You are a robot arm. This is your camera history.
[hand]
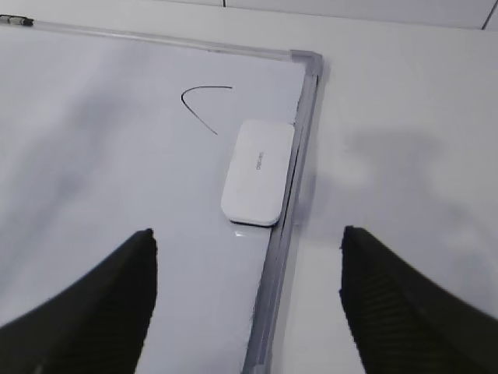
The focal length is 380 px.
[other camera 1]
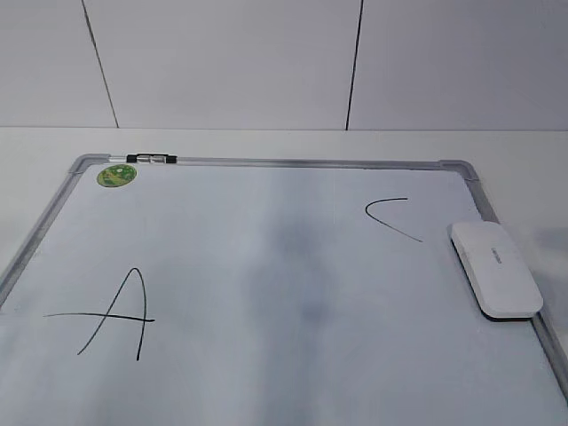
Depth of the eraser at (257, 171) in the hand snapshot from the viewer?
38.6 cm.

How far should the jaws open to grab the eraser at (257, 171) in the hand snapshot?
6.0 cm.

